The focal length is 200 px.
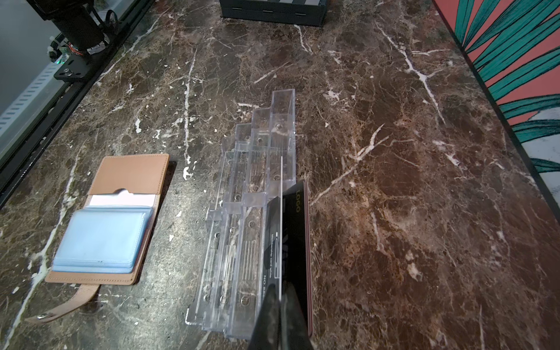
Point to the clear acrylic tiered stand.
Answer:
(248,212)

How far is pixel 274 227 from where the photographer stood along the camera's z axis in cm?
15.2

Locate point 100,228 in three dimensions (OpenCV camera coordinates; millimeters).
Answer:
(-216, 55, 238)

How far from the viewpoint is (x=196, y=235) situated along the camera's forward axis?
0.24 m

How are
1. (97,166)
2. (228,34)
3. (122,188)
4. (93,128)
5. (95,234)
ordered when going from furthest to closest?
(228,34) > (93,128) > (97,166) > (122,188) > (95,234)

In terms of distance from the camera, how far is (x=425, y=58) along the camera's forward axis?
363 millimetres

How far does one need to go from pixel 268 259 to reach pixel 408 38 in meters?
0.49

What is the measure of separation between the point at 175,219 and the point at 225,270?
0.09 metres

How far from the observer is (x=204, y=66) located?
39.2cm

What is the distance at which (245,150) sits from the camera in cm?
29.2

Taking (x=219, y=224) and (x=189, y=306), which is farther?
(x=219, y=224)

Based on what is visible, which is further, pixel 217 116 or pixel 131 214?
pixel 217 116

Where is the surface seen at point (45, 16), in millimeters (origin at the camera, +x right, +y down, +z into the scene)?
(-411, -270, 347)

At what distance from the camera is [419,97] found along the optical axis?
32.0 cm

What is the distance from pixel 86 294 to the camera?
0.21 m

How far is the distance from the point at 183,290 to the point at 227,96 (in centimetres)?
28.4

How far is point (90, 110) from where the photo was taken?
1.151 feet

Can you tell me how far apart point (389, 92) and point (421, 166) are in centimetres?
13.6
